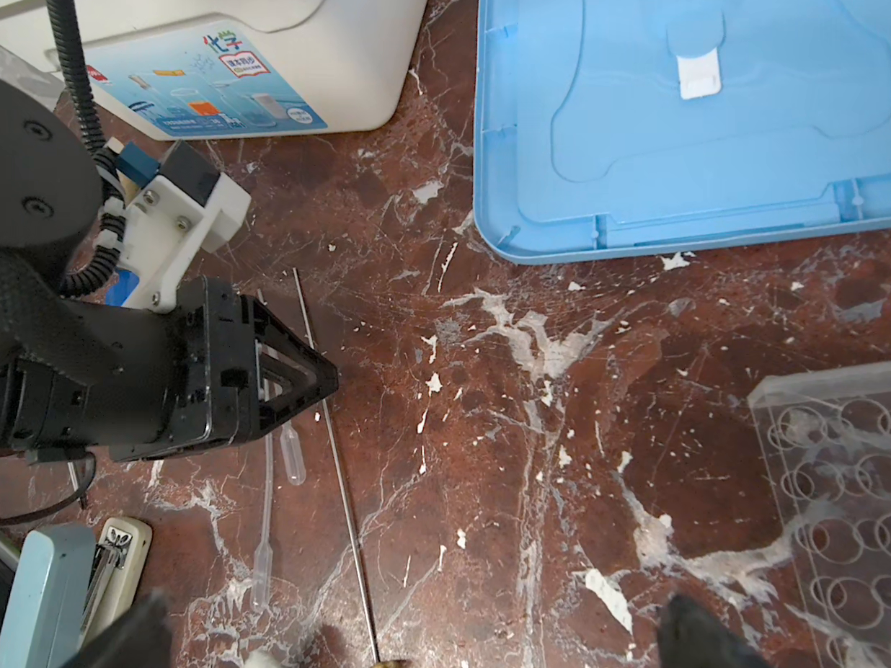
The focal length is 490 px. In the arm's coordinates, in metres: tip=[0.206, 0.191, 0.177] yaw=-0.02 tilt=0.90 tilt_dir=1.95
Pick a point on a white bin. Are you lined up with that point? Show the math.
White bin: at (250, 9)
Spot straight below the gripper: (552, 558)
Offset right in the picture ~ -0.109 m
Offset up in the picture ~ 0.259 m
Picture right, in the arm's axes = (cos(yaw), sin(yaw)) = (cos(-0.02), sin(-0.02)) = (1.000, -0.020)
Picture up, in the arm's axes = (-sin(yaw), cos(yaw)) = (0.020, 1.000)
Move = offset right * picture right + offset up * picture up = -0.109 * (1.000, -0.020) + 0.259 * (0.020, 1.000) = (-0.104, 0.261) m
New position = tip + move = (0.206, 0.191) + (-0.104, 0.261) = (0.102, 0.452) m
Distance to move = sqrt((-0.104)**2 + 0.261**2) = 0.281 m
Lined up (within 0.02 m)? 0.281 >= 0.02, so no
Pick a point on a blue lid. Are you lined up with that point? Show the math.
Blue lid: at (861, 24)
Spot straight below the gripper: (552, 558)
Offset right in the picture ~ 0.174 m
Offset up in the picture ~ 0.233 m
Picture right, in the arm's axes = (cos(yaw), sin(yaw)) = (cos(-0.02), sin(-0.02)) = (1.000, -0.020)
Picture up, in the arm's axes = (-sin(yaw), cos(yaw)) = (0.020, 1.000)
Move = offset right * picture right + offset up * picture up = 0.174 * (1.000, -0.020) + 0.233 * (0.020, 1.000) = (0.179, 0.230) m
New position = tip + move = (0.206, 0.191) + (0.179, 0.230) = (0.385, 0.421) m
Distance to move = sqrt(0.179**2 + 0.230**2) = 0.291 m
Lined up (within 0.02 m)? 0.291 >= 0.02, so no
